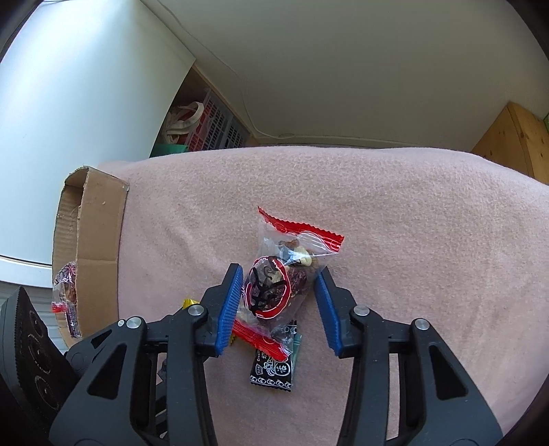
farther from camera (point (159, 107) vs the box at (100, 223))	point (159, 107)
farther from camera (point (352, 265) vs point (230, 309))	point (352, 265)
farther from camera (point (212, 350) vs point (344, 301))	point (344, 301)
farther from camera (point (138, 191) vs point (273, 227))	point (138, 191)
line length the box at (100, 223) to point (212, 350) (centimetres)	21.2
